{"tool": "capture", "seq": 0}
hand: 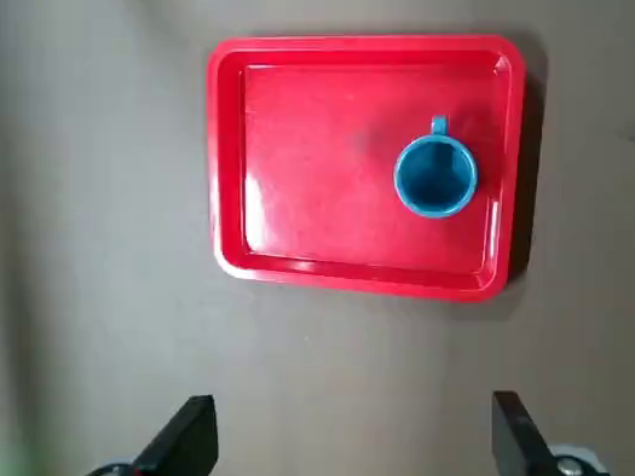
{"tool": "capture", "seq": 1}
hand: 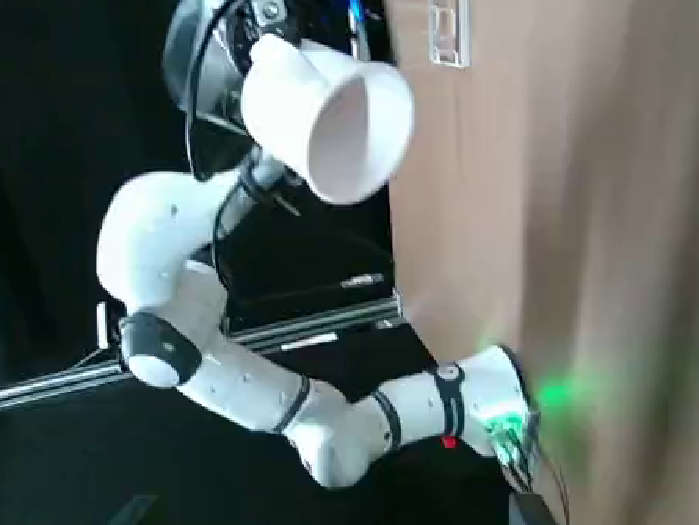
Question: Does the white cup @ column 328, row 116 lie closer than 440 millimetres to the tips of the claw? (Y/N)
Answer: Y

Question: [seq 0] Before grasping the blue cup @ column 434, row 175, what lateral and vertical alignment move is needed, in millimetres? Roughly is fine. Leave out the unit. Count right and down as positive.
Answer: (+61, -75)

